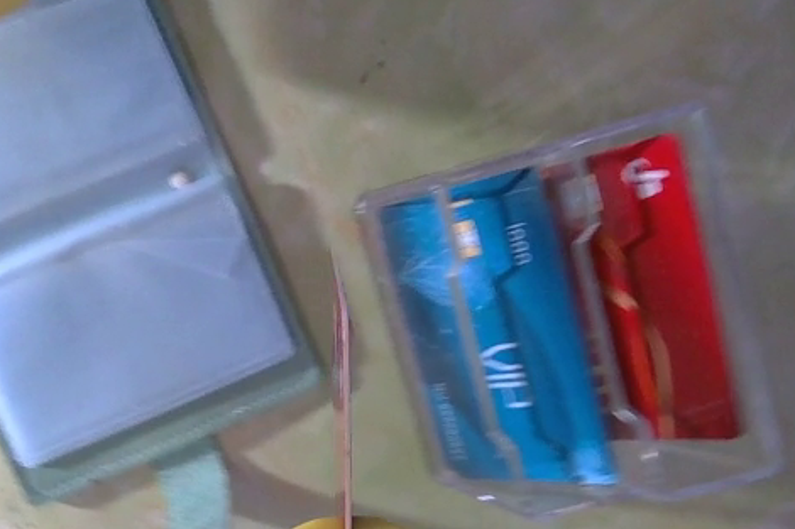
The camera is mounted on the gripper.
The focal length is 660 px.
Query: Need the red card located at (650, 266)'s length. In meters, please. Round it. Digits only.
Result: 0.08
Query: please estimate depth for the red card located at (650, 266)
In meters, please. Round it. Digits only.
Result: 0.18
